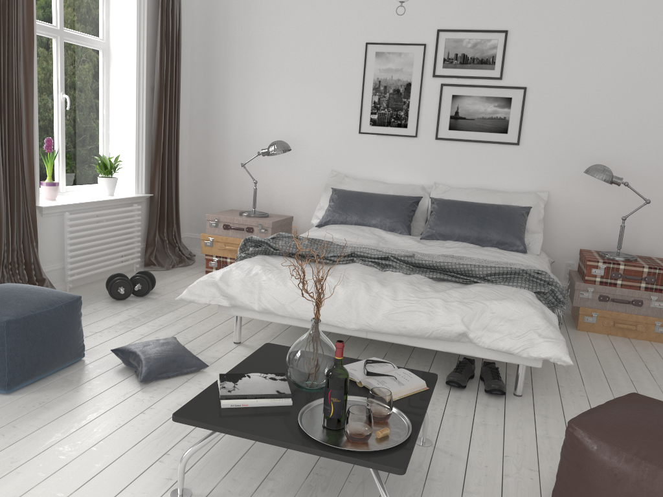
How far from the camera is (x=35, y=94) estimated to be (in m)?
3.97

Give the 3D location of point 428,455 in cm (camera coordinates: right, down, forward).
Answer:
(41, 88, 242)

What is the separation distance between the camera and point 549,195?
4.94 metres

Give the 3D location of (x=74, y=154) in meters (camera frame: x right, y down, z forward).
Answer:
(-2.19, -0.79, 4.88)

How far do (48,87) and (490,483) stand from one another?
13.9 ft

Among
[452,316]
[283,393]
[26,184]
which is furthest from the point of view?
[26,184]

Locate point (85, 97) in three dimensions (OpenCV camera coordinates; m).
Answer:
(-2.11, -1.30, 4.92)

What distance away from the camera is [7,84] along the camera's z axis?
12.1 ft

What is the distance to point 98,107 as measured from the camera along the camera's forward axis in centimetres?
509

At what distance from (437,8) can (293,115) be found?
161 cm

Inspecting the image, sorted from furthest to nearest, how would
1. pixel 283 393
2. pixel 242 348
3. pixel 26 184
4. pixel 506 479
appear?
1. pixel 26 184
2. pixel 242 348
3. pixel 506 479
4. pixel 283 393

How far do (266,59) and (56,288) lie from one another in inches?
111

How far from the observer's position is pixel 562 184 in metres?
4.90

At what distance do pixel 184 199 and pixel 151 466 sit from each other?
13.4 feet

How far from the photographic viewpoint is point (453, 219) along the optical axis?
458 cm

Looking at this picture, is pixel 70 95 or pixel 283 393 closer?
pixel 283 393

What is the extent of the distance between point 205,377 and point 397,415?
4.32 feet

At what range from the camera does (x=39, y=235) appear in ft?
13.6

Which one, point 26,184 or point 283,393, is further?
point 26,184

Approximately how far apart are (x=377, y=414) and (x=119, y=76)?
4.25 metres

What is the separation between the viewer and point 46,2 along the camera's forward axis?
440 cm

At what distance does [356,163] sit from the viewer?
540 cm

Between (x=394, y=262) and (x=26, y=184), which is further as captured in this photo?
(x=26, y=184)
